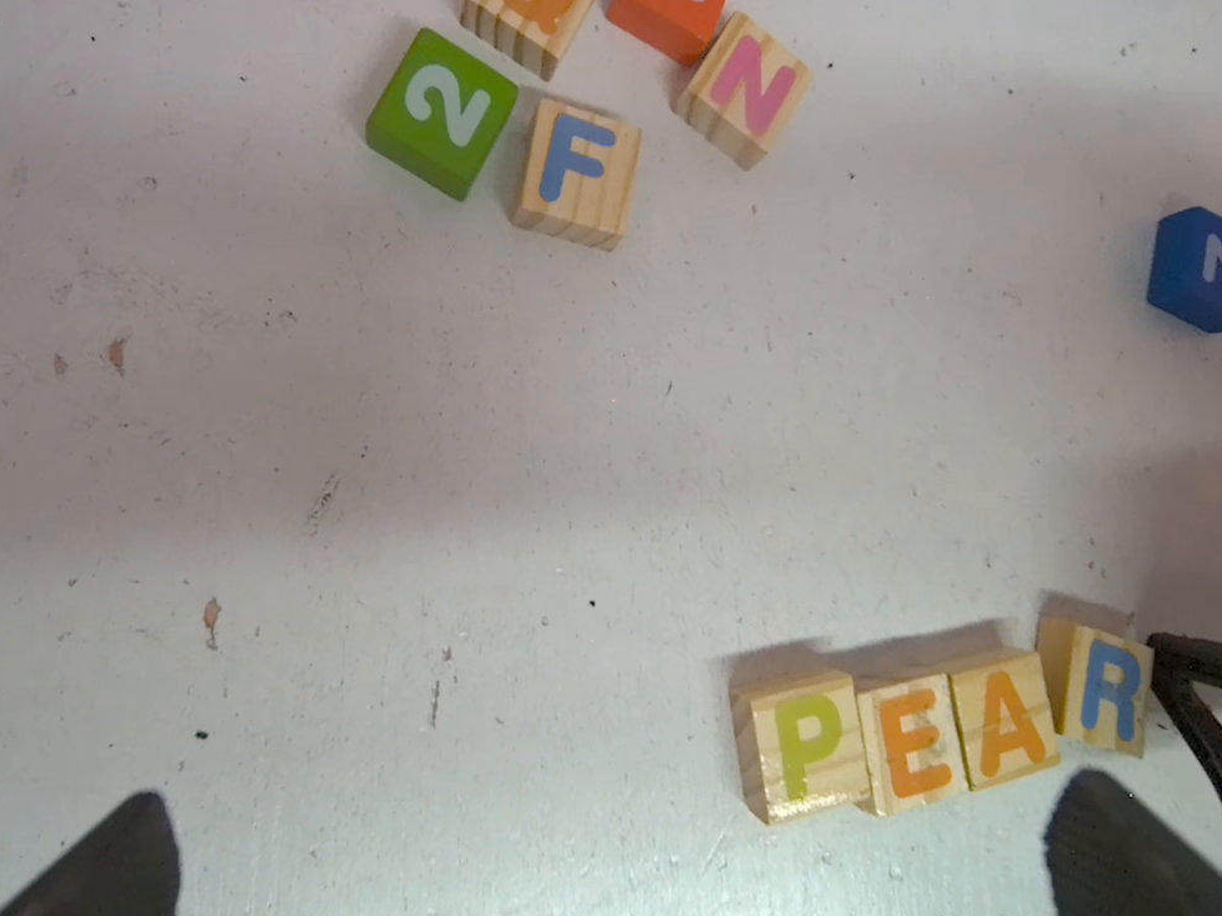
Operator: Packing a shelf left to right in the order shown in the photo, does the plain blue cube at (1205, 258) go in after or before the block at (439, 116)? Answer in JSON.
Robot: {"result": "after"}
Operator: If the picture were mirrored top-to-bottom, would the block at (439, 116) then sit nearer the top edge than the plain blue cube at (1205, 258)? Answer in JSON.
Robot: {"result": "no"}
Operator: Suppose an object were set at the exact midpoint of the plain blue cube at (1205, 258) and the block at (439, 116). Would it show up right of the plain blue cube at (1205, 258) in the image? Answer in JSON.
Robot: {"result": "no"}
